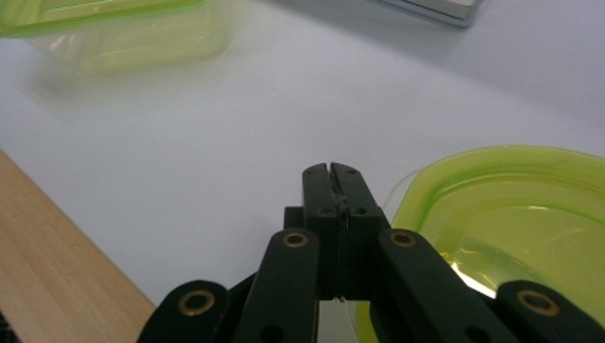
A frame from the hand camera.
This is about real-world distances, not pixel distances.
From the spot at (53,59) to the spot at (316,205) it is 279 mm.
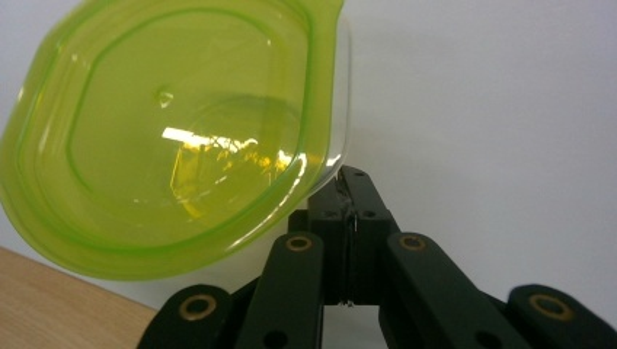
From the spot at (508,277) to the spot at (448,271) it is 101 mm.
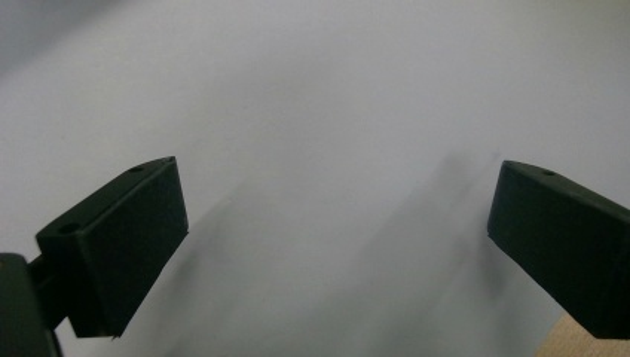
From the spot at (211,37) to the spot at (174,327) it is 115 mm.
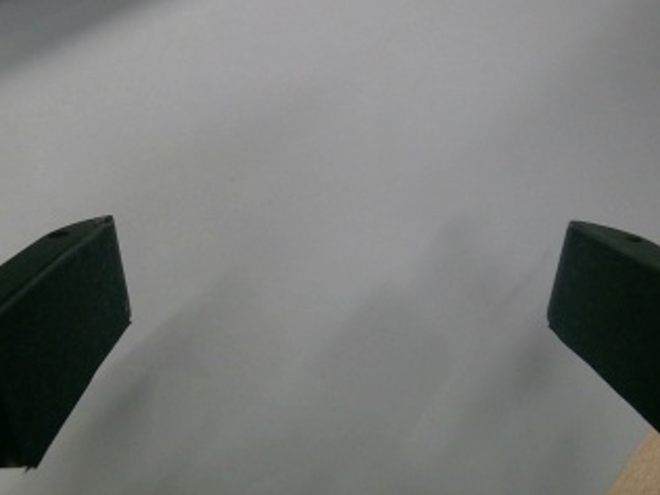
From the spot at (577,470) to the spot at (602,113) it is 118 mm.
